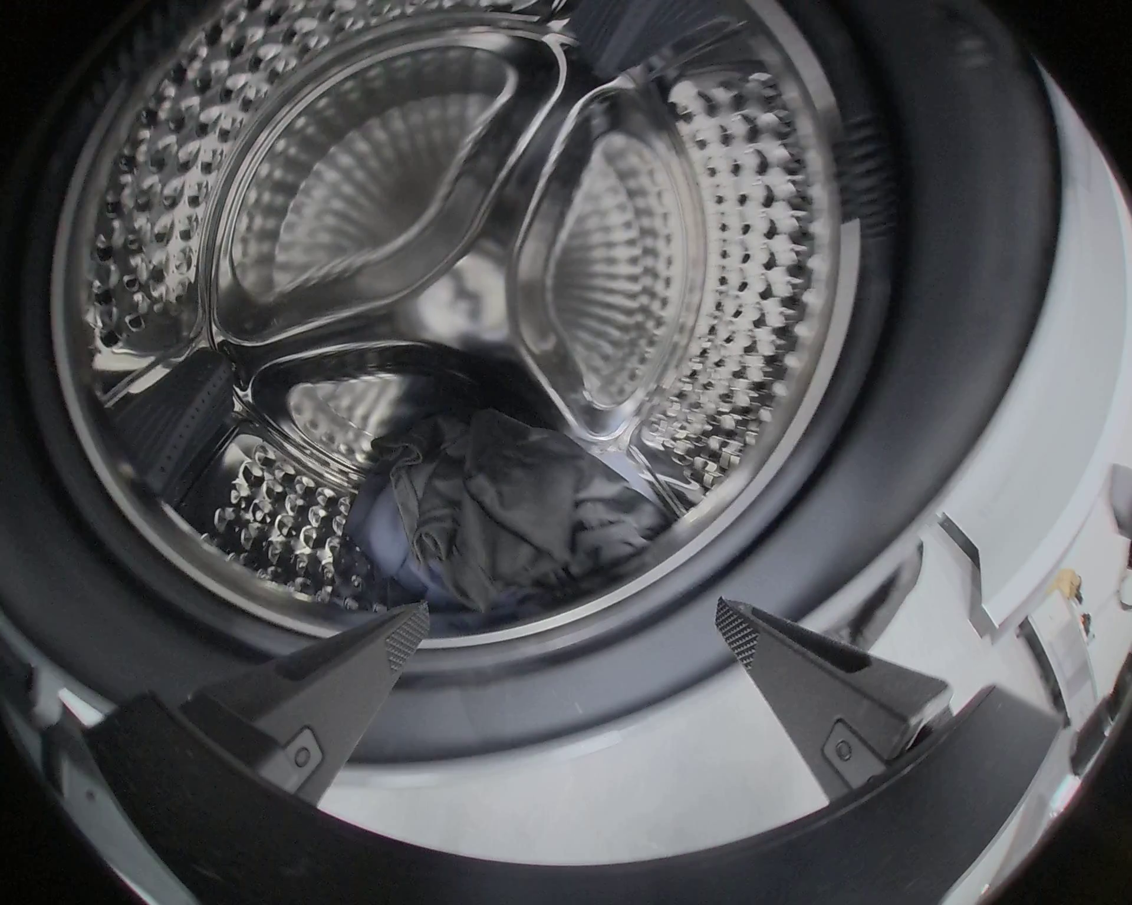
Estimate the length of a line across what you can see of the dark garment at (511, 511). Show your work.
Real size ≈ 13.0 cm
Edges: (476, 610), (541, 429)
Size in pixels = √((541 - 476)² + (610 - 429)²) = 192 px
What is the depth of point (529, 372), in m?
0.294
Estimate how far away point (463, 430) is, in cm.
21.6
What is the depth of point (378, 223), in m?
0.177
